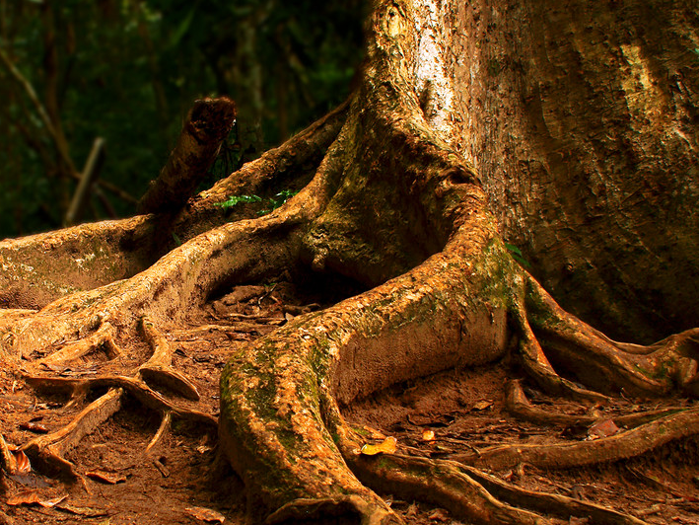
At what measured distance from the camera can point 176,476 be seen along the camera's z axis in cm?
339

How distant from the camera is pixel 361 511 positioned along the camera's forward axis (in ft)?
9.08

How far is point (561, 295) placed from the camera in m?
5.32

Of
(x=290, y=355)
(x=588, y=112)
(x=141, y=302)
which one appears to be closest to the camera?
(x=290, y=355)

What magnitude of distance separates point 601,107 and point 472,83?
0.69 m

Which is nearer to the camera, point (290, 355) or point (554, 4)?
point (290, 355)

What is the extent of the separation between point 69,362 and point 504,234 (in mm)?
2265

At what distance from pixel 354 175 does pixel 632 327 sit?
5.11ft

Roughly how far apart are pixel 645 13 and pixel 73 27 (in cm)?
907

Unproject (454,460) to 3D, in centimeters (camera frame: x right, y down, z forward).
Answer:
(33, 65, 339)

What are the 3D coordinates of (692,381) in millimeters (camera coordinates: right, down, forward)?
(1300, 466, 4132)

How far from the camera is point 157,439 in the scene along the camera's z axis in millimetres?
3577

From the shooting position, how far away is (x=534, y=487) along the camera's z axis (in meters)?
3.29

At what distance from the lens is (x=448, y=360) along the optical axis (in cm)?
404

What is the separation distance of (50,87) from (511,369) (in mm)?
9262

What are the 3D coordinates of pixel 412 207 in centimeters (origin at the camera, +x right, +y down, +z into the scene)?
(28, -25, 482)

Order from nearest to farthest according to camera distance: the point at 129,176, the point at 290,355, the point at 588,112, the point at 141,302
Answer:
the point at 290,355, the point at 141,302, the point at 588,112, the point at 129,176

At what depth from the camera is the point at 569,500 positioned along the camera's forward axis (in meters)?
3.09

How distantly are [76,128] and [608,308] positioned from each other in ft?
32.3

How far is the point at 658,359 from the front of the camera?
168 inches

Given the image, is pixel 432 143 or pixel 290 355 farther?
pixel 432 143

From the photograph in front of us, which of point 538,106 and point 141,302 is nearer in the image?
point 141,302

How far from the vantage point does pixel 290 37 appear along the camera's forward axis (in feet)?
31.5
